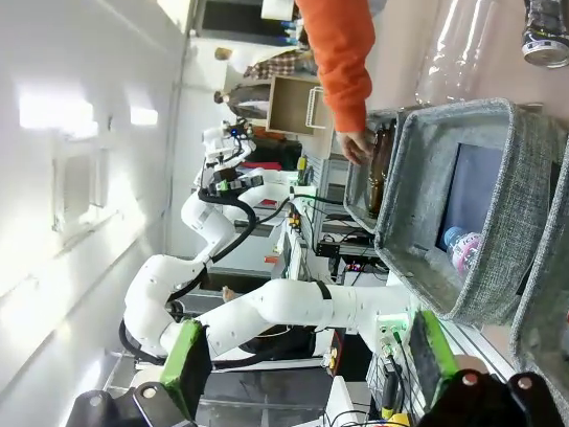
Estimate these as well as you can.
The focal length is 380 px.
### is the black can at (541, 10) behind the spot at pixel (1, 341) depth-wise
no

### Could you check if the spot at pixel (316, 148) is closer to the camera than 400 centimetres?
yes

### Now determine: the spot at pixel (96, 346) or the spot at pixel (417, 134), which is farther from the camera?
the spot at pixel (96, 346)

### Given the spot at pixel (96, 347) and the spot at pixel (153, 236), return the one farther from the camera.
the spot at pixel (153, 236)

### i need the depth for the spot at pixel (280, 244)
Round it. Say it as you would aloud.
two hundred eighty-seven centimetres

